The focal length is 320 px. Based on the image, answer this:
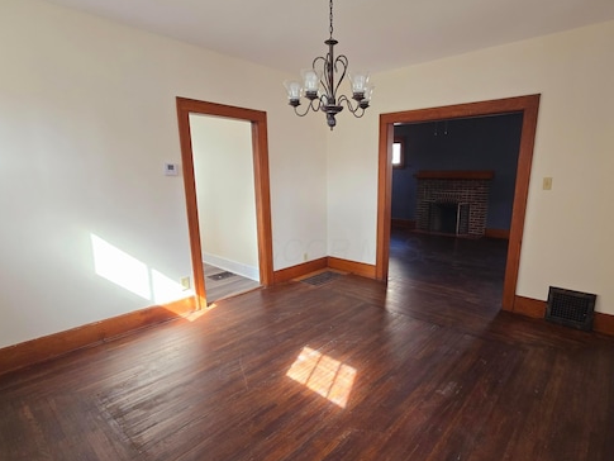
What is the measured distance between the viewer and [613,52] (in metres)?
2.38

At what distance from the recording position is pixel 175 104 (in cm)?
319

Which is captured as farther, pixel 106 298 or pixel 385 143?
pixel 385 143

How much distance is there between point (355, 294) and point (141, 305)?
7.23 feet

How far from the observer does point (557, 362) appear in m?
2.17

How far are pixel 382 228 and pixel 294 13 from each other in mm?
2535

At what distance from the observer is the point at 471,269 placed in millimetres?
4575

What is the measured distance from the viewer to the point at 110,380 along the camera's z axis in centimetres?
233

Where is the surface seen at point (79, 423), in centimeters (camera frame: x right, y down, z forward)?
(-129, 112, 193)

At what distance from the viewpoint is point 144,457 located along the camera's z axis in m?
1.65

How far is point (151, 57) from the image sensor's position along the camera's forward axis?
3.04 m

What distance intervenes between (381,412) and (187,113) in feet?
10.00

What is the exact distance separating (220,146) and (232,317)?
244 centimetres

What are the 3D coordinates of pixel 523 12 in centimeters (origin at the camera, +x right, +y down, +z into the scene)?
(162, -161, 232)

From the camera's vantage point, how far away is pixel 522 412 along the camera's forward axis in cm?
172

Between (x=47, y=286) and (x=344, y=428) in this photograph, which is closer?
(x=344, y=428)

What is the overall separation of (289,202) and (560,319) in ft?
10.7

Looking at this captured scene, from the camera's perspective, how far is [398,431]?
1.66 metres

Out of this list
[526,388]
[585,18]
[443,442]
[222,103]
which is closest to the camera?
[443,442]

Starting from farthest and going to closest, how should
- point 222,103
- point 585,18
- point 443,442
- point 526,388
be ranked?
point 222,103
point 585,18
point 526,388
point 443,442

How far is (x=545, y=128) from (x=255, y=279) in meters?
3.66

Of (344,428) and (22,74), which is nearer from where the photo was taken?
(344,428)

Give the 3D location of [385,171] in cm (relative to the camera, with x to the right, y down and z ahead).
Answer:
(102, -73, 403)
